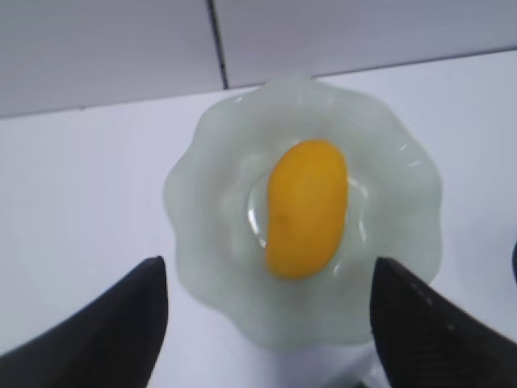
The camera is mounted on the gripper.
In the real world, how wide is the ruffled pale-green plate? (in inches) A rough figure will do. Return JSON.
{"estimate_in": 9}

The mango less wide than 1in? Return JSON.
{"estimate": false}

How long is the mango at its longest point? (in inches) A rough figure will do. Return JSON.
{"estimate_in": 4}

